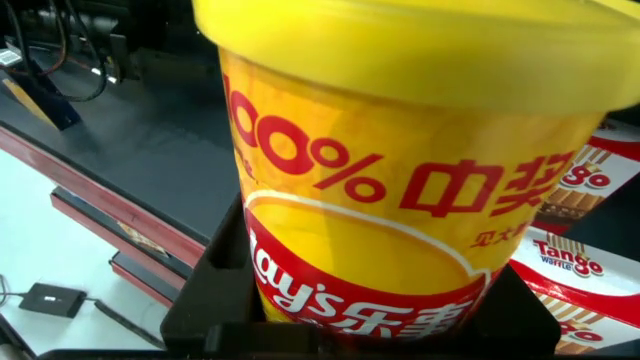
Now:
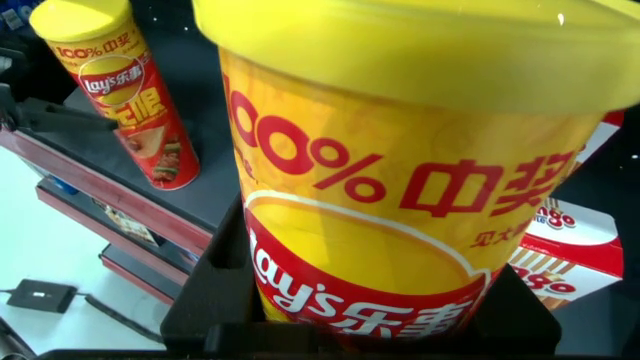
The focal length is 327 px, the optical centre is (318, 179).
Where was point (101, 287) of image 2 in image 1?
[110, 293]
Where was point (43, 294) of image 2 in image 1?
[54, 298]
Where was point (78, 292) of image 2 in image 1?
[88, 297]
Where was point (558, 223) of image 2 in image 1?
[585, 270]
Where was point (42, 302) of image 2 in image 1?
[53, 306]
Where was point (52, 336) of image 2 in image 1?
[61, 340]
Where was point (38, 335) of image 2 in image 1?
[47, 338]
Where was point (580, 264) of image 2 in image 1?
[609, 316]
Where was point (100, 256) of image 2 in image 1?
[110, 262]
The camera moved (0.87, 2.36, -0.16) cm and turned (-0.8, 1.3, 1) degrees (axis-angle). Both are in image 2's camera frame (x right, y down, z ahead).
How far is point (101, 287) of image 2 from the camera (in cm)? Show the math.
Same point in image 1: (110, 293)
Lens distortion: small
Corrected for the turn = (110, 293) rotated by (0.8, -1.3, -1) degrees = (102, 293)
Disparity in y = 293 − 287 = 6 px, too small to triangulate
Depth by eye ≈ 133.7 cm
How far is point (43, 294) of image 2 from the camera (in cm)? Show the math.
Same point in image 1: (54, 298)
Lens distortion: small
Corrected for the turn = (54, 298) rotated by (0.8, -1.3, -1) degrees = (45, 300)
Disparity in y = 300 − 294 = 6 px, too small to triangulate
Depth by eye ≈ 133.0 cm
